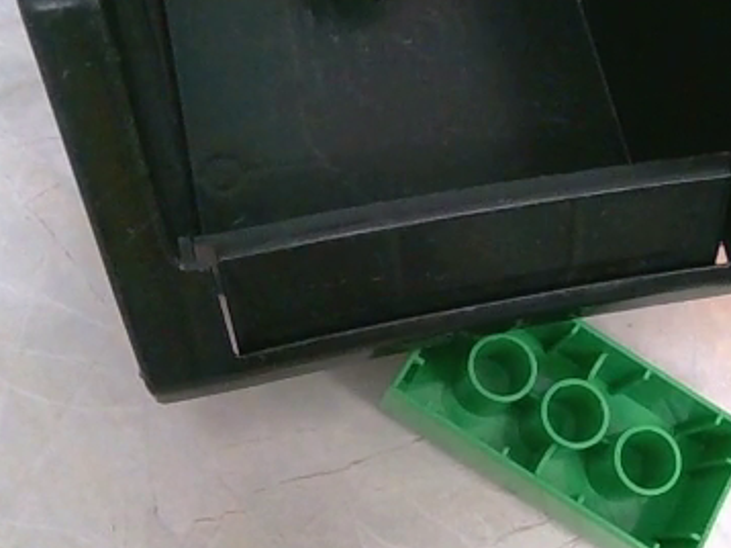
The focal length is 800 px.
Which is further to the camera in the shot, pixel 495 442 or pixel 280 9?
pixel 280 9

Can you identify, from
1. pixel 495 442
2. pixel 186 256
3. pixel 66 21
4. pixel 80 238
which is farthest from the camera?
pixel 80 238

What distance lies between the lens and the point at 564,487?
0.151 meters

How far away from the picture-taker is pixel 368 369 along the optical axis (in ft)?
0.548

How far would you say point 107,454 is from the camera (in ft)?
0.518

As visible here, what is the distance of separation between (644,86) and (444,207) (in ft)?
0.231

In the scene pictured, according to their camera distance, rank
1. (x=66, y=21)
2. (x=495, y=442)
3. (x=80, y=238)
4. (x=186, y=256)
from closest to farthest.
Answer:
(x=66, y=21), (x=186, y=256), (x=495, y=442), (x=80, y=238)

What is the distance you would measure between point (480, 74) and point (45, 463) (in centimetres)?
12.5

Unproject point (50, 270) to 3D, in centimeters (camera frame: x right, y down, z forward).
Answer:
(-6.4, 0.0, 16.9)

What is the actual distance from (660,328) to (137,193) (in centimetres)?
11.7

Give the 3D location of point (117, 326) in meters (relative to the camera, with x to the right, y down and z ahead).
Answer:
(-0.050, 0.011, 0.167)

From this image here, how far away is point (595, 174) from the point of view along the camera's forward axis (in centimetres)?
13.5

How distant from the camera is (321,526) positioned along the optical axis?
6.15 inches

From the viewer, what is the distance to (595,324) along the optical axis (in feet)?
0.571

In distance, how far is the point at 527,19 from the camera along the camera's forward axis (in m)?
0.195

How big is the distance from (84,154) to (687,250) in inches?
3.99

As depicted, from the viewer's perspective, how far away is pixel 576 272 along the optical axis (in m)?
0.141

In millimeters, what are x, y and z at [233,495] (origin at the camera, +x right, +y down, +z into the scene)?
(-26, 44, 157)

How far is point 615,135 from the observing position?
186 mm

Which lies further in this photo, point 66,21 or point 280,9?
point 280,9

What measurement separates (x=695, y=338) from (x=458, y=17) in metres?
0.093

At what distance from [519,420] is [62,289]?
0.096 metres

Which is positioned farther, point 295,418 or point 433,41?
point 433,41
